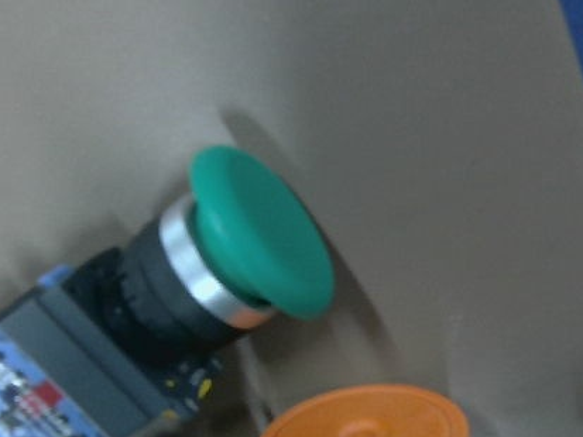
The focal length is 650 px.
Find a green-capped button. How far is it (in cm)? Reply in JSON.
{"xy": [260, 241], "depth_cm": 12.1}
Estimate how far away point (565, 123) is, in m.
0.143
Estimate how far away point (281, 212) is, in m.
0.134
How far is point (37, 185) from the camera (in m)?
0.147
